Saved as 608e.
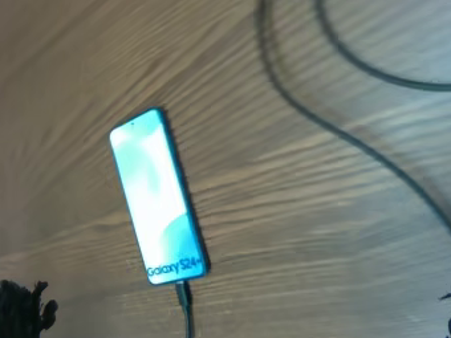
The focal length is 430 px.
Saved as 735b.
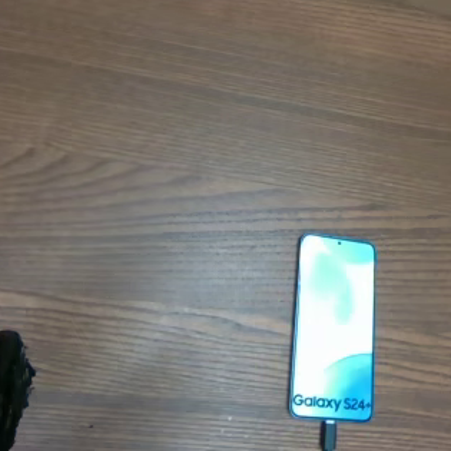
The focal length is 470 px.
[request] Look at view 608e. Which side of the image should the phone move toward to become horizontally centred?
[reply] right
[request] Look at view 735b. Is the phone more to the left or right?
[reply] right
